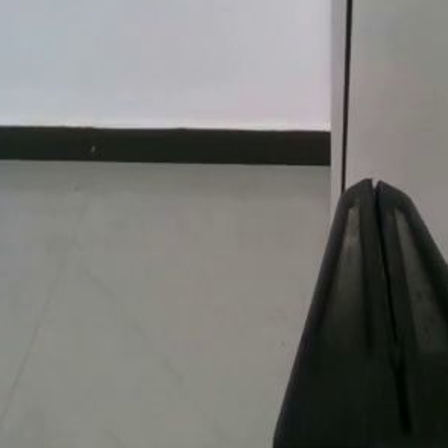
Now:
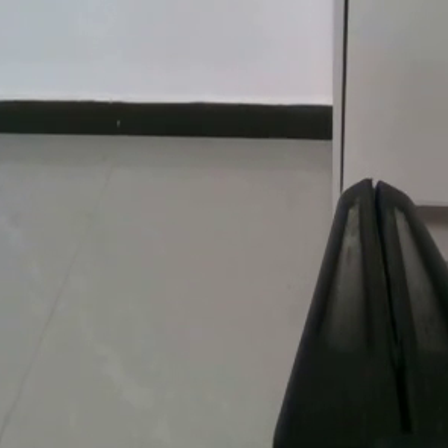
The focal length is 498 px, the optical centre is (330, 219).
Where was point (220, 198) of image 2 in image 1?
[207, 237]
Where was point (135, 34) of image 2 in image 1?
[106, 56]
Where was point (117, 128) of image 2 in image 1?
[92, 155]
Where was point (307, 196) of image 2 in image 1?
[303, 235]
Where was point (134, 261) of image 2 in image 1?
[110, 315]
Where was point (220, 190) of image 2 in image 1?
[207, 228]
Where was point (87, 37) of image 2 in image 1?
[51, 59]
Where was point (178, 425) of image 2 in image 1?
out of view
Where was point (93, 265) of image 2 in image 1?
[64, 319]
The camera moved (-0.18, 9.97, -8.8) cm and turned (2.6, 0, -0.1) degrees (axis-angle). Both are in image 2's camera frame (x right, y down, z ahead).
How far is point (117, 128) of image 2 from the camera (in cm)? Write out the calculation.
Match in image 1: (92, 155)
Lens distortion: small
With the camera's turn undone = (92, 155) rotated by (-2.6, 0, 0.1) degrees = (93, 177)
Shift in y = 177 - 128 = 49 px
Pixels from centre = 177 - 219 = -42 px
Depth = (focal length · move down - pixels from centre · move ahead) / shift = (498 · 9.97 - (-42) · (-8.8)) / 49 = (4965.06 - 369.6) / 49 = 4595.46 / 49 = 93.8 cm
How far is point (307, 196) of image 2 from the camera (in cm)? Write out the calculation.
Match in image 1: (303, 235)
Lens distortion: small
With the camera's turn undone = (303, 235) rotated by (-2.6, 0, 0.1) degrees = (303, 258)
Shift in y = 258 - 196 = 62 px
Pixels from centre = 258 - 219 = 39 px
Depth = (focal length · move down - pixels from centre · move ahead) / shift = (498 · 9.97 - 39 · (-8.8)) / 62 = (4965.06 - (-343.2)) / 62 = 5308.26 / 62 = 85.6 cm
